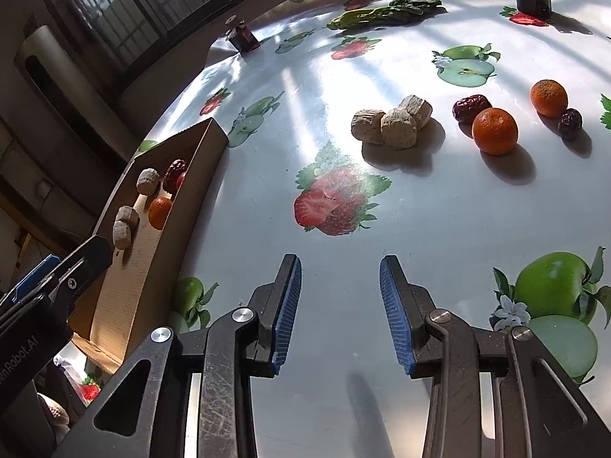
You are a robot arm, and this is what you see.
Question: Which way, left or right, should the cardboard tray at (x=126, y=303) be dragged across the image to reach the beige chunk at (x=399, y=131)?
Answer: right

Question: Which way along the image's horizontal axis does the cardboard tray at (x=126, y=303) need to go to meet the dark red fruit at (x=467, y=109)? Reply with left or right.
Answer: right

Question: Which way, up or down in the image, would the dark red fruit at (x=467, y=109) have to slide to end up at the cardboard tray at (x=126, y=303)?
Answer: down

